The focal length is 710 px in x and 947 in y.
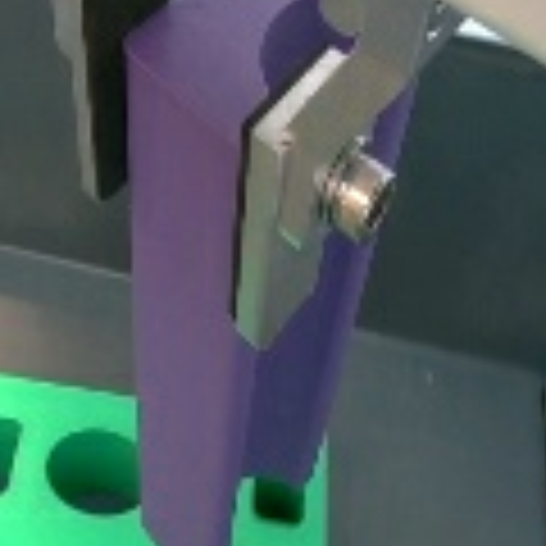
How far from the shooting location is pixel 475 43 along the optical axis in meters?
0.400

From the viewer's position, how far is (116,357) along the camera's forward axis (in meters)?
0.449

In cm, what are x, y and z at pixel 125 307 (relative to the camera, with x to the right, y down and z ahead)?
(-9.9, 1.7, 47.1)

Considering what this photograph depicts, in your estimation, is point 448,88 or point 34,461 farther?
point 448,88

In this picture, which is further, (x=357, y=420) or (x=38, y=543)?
(x=357, y=420)

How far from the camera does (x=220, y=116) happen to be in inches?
4.99

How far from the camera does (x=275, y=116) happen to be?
0.116 m

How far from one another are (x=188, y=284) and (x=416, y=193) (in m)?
0.303

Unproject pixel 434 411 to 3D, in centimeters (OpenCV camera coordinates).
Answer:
(10.0, 6.6, 46.3)

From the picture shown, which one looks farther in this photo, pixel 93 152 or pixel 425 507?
pixel 425 507

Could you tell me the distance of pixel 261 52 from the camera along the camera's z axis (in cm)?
13.8

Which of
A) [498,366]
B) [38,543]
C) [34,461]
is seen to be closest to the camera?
[38,543]

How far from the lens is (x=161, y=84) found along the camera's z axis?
0.130 meters

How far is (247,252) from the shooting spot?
128mm

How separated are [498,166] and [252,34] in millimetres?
312

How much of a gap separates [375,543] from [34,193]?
275mm

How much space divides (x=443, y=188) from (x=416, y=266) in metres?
0.043

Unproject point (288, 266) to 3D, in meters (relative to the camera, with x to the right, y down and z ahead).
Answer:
(0.003, -0.001, 0.131)

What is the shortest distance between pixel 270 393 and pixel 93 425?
0.169 meters

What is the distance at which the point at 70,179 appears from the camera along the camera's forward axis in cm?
45.9

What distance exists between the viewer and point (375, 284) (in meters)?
0.471

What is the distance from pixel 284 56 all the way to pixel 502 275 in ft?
1.105

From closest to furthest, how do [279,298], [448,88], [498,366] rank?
1. [279,298]
2. [448,88]
3. [498,366]
